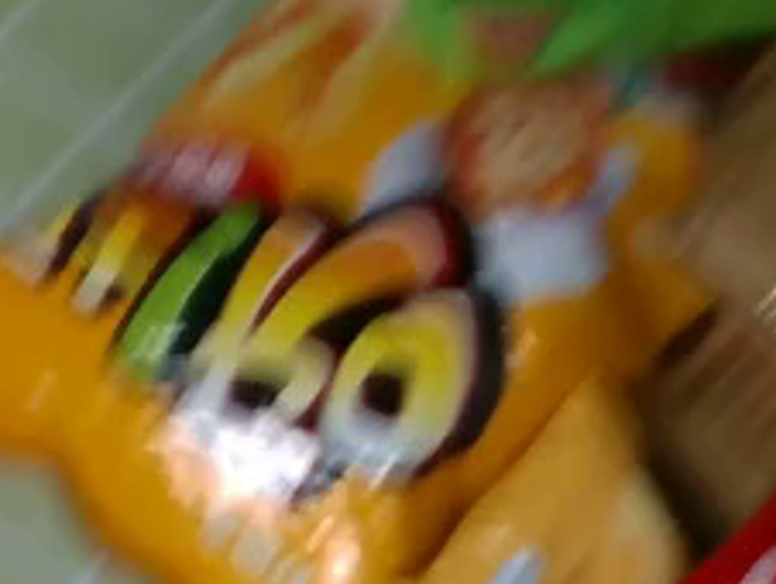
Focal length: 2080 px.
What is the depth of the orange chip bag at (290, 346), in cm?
48.9
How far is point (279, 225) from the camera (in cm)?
48.3
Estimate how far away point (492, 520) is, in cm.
47.4
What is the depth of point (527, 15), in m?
0.460
